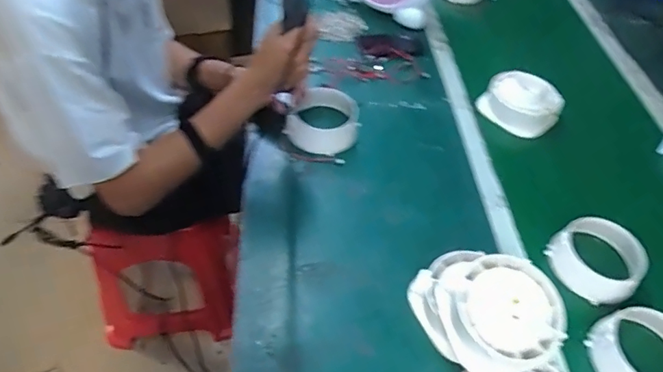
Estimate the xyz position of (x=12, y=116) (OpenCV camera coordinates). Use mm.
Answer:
(-503, -110, 785)

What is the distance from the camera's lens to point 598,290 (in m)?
0.738

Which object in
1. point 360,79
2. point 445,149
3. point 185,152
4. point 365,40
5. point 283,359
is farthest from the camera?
point 365,40

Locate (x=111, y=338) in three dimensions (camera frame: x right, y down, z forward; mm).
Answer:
(-618, 428, 1416)

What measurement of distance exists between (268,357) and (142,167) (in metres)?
0.319

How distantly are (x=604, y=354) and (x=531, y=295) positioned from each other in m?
0.176

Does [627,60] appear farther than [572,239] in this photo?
Yes

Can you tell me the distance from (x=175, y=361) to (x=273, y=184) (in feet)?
2.728

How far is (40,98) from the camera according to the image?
27.44 inches

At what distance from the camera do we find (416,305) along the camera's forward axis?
0.695m

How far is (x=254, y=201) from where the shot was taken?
31.83 inches

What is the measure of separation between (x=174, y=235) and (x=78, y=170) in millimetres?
312

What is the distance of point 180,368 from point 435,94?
1.024m

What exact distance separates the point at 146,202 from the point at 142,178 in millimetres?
47

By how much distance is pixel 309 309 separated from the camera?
2.272 feet

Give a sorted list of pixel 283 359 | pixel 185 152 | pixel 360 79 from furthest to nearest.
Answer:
pixel 360 79, pixel 185 152, pixel 283 359

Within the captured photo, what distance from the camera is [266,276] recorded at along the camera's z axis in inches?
28.05

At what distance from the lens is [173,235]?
3.621 feet

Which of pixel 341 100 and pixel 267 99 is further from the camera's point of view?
pixel 341 100

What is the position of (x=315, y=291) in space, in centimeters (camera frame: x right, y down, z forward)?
(-2.3, 15.1, 71.2)

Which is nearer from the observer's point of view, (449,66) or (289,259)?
(289,259)

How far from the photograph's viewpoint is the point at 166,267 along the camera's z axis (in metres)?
1.554

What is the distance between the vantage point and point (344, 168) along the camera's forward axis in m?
0.870
